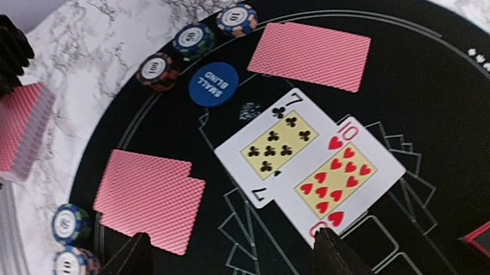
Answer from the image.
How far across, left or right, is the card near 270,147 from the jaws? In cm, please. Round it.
right 3
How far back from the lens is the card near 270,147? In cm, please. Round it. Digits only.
23
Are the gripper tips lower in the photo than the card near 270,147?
yes
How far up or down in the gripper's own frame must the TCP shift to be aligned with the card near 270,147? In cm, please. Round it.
down 5
